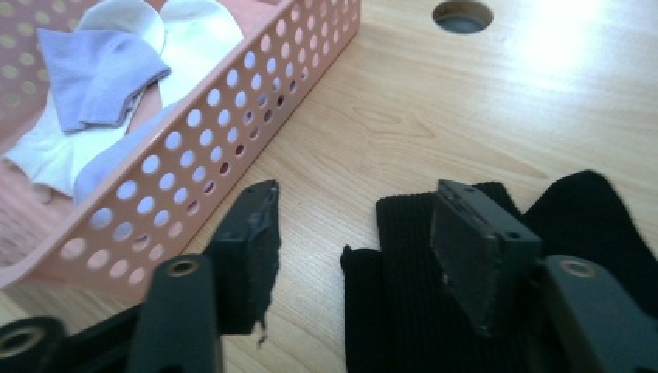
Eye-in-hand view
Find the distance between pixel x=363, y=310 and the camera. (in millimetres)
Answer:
176 millimetres
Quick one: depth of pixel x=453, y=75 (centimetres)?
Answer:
25.6 centimetres
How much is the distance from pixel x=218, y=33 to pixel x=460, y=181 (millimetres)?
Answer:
240 millimetres
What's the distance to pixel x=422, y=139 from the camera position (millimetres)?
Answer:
230 millimetres
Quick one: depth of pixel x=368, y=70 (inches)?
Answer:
10.5 inches
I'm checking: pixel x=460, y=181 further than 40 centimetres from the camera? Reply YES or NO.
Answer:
NO
